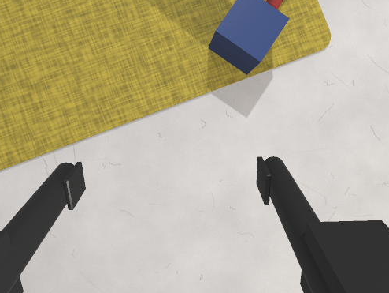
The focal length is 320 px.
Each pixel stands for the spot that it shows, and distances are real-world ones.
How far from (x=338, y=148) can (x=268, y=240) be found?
0.293 feet

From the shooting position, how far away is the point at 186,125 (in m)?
0.240

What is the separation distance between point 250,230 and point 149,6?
18.5cm

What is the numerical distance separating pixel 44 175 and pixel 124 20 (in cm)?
12.8

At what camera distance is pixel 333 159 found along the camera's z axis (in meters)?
0.251

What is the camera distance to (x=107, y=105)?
0.233 meters

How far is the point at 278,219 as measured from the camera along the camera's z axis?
246 millimetres

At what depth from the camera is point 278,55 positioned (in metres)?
0.246

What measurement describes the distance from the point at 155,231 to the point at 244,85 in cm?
12.8

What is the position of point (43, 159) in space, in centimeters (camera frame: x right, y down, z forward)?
(-10.9, 0.9, 23.1)

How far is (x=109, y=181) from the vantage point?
9.24 inches

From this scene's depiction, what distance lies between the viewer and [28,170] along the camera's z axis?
230 mm

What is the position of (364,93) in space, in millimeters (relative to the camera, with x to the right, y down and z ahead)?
(135, -42, 254)

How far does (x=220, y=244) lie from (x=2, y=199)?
159mm

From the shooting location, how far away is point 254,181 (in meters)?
0.245

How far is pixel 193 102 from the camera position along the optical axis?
24.1cm

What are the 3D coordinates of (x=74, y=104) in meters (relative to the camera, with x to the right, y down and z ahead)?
(-0.087, -0.030, 0.231)
